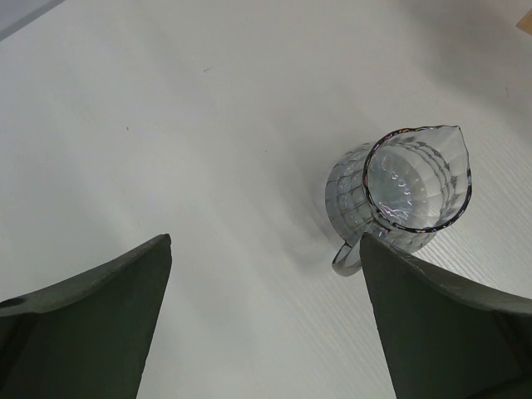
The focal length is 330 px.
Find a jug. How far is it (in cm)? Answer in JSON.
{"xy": [400, 189], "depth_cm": 31.9}
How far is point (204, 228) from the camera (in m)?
0.320
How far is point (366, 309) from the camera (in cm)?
30.1
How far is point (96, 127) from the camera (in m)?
0.344
